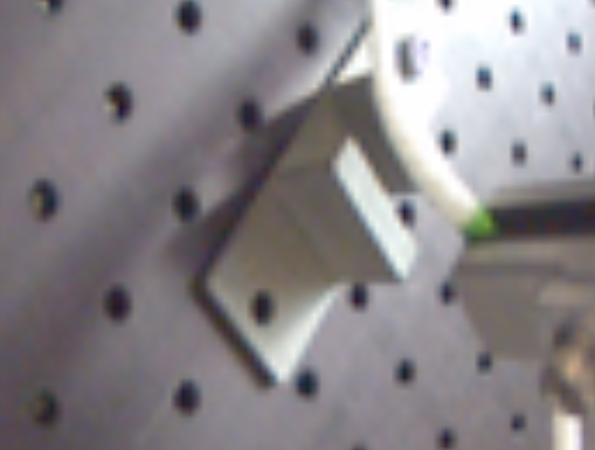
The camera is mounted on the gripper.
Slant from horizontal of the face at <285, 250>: 1 deg
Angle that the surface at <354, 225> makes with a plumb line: 5 deg
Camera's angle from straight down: 33 deg
